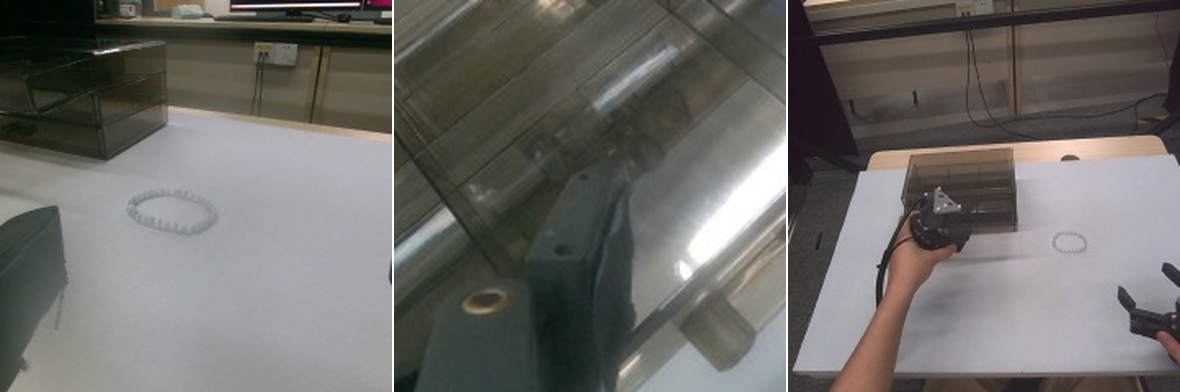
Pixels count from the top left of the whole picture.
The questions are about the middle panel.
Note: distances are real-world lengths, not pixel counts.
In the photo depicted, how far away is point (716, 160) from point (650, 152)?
25mm

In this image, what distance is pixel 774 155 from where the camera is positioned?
0.625 feet

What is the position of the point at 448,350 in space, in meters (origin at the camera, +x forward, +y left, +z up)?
(0.066, 0.015, -0.017)

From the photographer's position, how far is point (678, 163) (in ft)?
0.660

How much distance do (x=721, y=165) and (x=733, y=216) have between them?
2.0cm

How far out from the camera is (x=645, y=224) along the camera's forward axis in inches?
7.70

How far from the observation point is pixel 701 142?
7.87 inches

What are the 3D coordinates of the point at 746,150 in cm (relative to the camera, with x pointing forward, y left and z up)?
(19.5, -5.8, 1.7)

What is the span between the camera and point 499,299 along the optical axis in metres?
0.073

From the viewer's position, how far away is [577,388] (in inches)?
3.09

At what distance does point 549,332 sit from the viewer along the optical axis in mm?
77

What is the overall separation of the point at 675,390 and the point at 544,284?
0.115 metres

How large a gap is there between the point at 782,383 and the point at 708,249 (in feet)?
0.160

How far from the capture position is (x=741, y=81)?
0.654 feet
